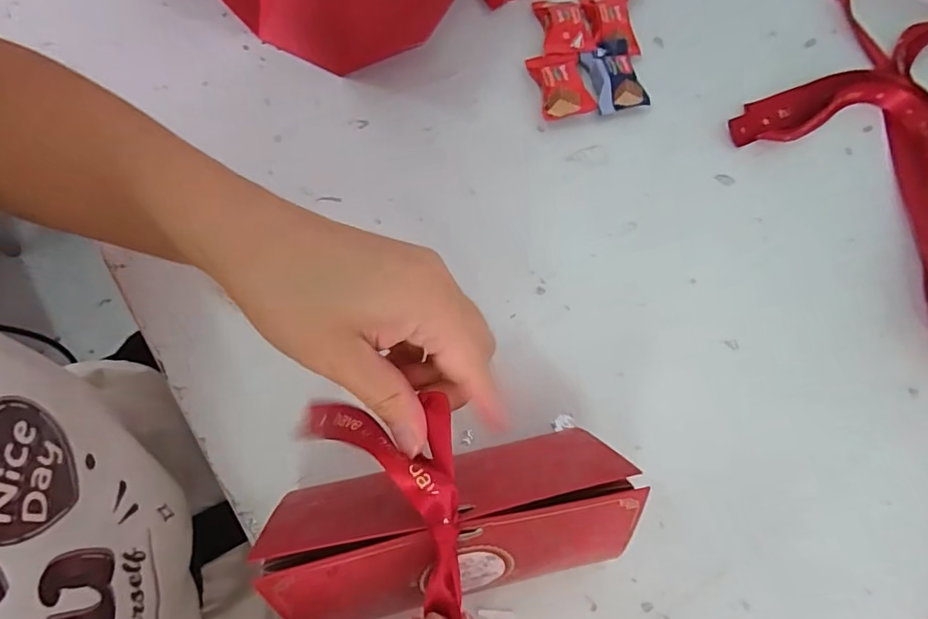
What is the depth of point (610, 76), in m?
0.36
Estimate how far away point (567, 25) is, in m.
0.37
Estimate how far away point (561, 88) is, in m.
0.35
